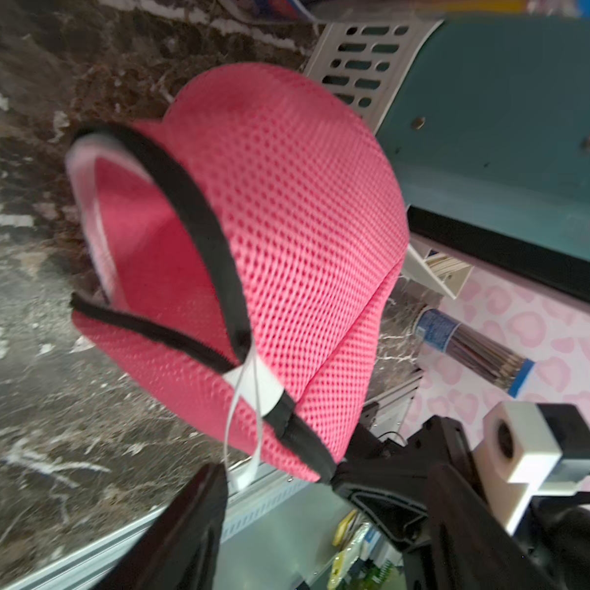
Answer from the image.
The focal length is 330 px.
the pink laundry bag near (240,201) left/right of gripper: Left
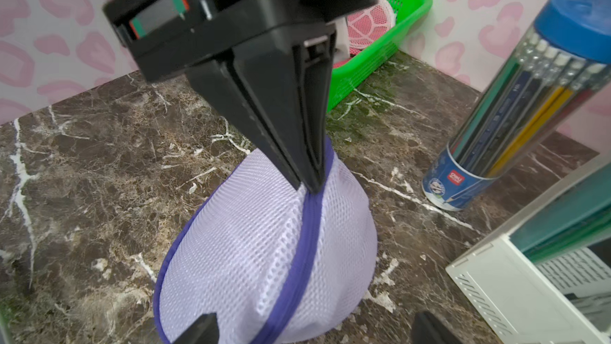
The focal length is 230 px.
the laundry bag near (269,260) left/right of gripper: Left
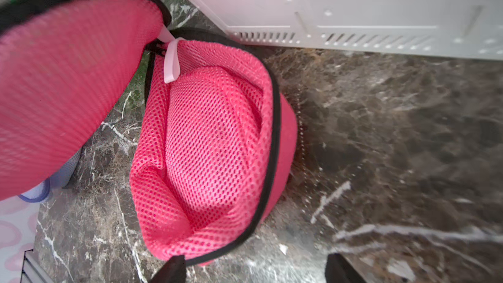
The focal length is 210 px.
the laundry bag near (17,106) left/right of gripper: Left
